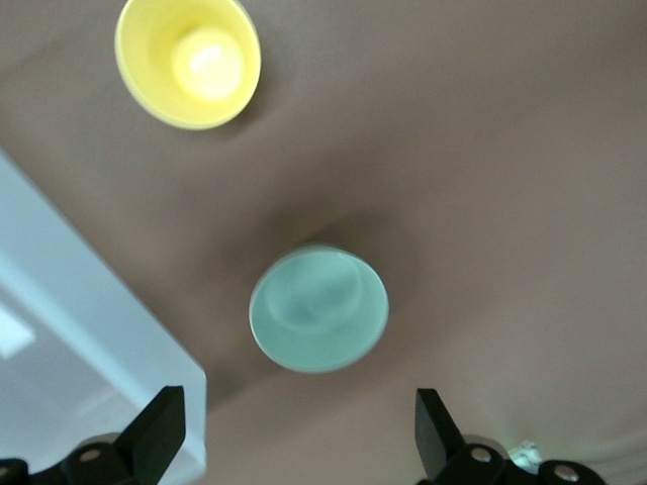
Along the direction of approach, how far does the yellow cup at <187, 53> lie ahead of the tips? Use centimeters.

13.7 cm

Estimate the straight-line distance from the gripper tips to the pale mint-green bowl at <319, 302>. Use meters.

0.220 m

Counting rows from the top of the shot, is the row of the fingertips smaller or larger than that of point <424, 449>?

smaller

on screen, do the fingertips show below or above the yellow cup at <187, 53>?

below

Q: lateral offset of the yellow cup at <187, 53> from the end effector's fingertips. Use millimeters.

left by 91 mm

